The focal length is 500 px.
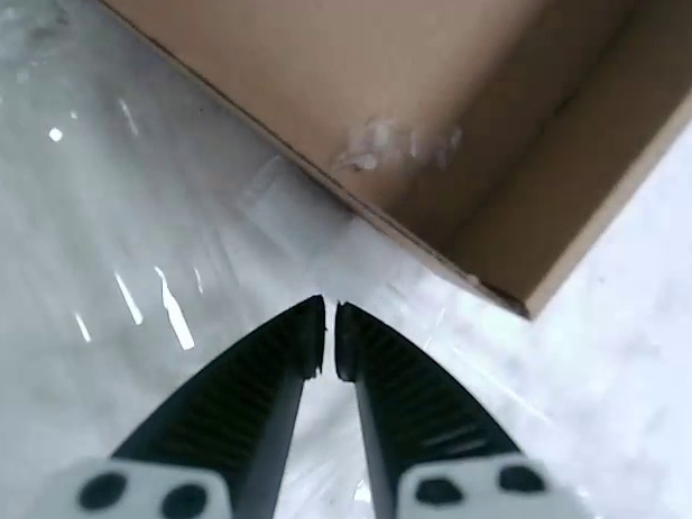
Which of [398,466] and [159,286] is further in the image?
[159,286]

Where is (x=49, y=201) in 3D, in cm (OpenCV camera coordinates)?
(-7.8, -1.5, 13.6)

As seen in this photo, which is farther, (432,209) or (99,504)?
(432,209)

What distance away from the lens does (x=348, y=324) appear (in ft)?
0.429

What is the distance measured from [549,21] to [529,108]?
0.027 m

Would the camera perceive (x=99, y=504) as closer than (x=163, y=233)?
Yes

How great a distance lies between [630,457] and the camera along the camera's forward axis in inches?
6.99

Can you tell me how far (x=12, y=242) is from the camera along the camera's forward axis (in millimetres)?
135

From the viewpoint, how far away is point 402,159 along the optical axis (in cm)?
15.4

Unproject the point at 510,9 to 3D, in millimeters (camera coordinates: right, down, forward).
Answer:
(51, -77, 155)

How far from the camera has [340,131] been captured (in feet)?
0.493

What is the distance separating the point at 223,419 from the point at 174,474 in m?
0.017

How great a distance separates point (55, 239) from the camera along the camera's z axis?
5.37 inches

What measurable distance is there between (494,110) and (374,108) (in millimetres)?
38

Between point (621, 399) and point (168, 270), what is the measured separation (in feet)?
0.513

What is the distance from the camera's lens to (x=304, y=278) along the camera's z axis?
14.7 centimetres

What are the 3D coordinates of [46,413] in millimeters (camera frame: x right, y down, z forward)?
(-82, 42, 140)

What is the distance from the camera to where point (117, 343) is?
141 mm

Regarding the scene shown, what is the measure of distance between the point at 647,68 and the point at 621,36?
3.9 centimetres

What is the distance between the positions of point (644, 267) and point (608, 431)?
0.059 m

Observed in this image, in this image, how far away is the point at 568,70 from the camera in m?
0.158
